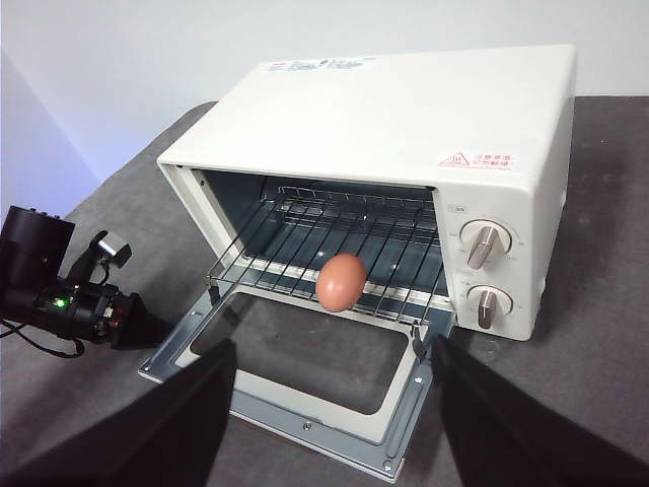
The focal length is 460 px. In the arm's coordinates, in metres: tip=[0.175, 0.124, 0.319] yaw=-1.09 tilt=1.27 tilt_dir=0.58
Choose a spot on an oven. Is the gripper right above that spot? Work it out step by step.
Oven: at (406, 113)
Where the gripper would land: below the image
Offset right in the image: about 0.040 m
Offset up in the image: about 0.299 m
Image right, in the arm's axes = (cos(yaw), sin(yaw)) = (cos(-1.09), sin(-1.09)) = (0.462, -0.887)
Image up, in the arm's axes = (-sin(yaw), cos(yaw)) = (0.887, 0.462)
Move = offset right * image right + offset up * image up = 0.040 * (0.462, -0.887) + 0.299 * (0.887, 0.462) = (0.284, 0.103) m
New position = tip + move = (0.175, 0.124) + (0.284, 0.103) = (0.459, 0.227) m
Length of the move = sqrt(0.284^2 + 0.103^2) = 0.302 m
Lined up (within 0.02 m)? 0.302 >= 0.02, so no
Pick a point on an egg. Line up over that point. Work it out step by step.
Egg: at (342, 281)
Where the gripper would land: below the image
Offset right in the image: about -0.051 m
Offset up in the image: about 0.224 m
Image right, in the arm's axes = (cos(yaw), sin(yaw)) = (cos(-1.09), sin(-1.09)) = (0.462, -0.887)
Image up, in the arm's axes = (-sin(yaw), cos(yaw)) = (0.887, 0.462)
Move = offset right * image right + offset up * image up = -0.051 * (0.462, -0.887) + 0.224 * (0.887, 0.462) = (0.175, 0.149) m
New position = tip + move = (0.175, 0.124) + (0.175, 0.149) = (0.350, 0.273) m
Length of the move = sqrt(0.175^2 + 0.149^2) = 0.230 m
Lined up to begin with (within 0.02 m)? 0.230 >= 0.02, so no
